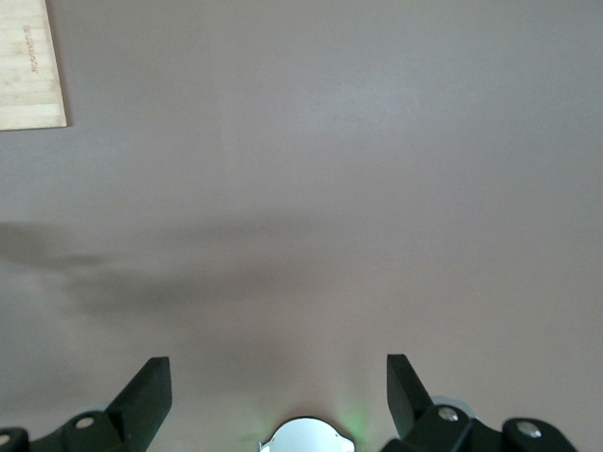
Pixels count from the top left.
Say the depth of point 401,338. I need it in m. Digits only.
0.680
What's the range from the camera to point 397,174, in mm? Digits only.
620
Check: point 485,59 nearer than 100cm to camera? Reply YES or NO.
YES
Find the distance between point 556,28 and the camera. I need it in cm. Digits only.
56.7
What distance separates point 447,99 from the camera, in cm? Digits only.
59.4
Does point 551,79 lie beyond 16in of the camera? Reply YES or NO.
YES
